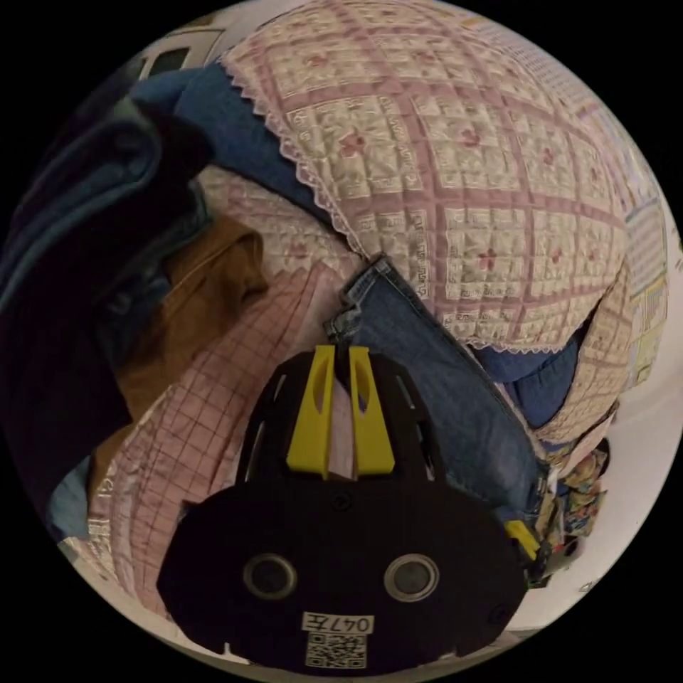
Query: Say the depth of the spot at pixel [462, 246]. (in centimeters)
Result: Roughly 49.4cm from the viewpoint.
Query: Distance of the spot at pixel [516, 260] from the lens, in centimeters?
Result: Close to 46.5cm.
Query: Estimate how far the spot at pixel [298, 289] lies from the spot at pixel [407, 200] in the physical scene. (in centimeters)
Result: About 38.4cm.
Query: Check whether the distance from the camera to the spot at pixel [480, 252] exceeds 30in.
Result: No.
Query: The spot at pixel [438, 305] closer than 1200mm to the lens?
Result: Yes.
